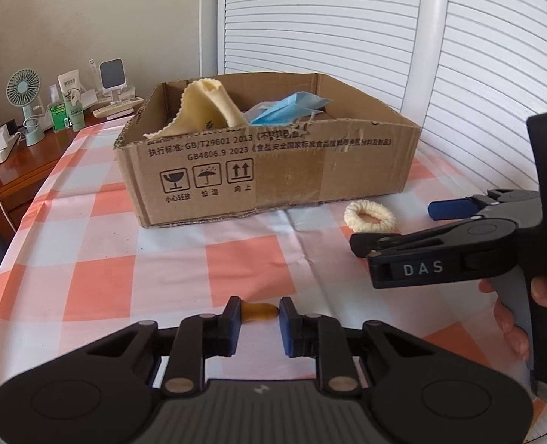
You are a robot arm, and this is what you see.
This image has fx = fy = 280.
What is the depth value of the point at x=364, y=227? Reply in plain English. It's roughly 213 mm from the lens.
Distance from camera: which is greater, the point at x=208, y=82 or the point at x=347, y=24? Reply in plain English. The point at x=347, y=24 is more distant.
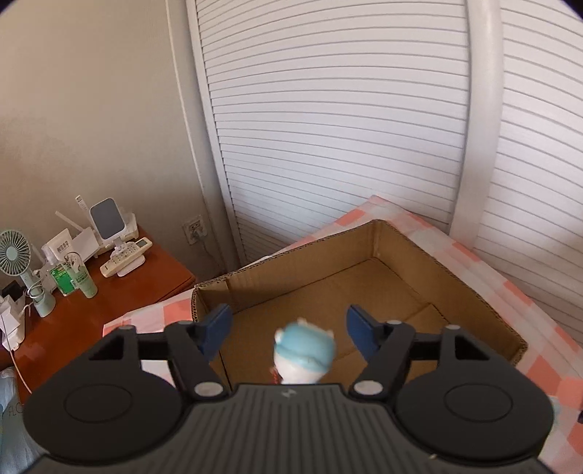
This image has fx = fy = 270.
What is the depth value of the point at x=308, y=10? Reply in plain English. It's roughly 379 mm from the lens.
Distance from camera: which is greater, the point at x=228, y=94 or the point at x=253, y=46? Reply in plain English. The point at x=228, y=94 is more distant.
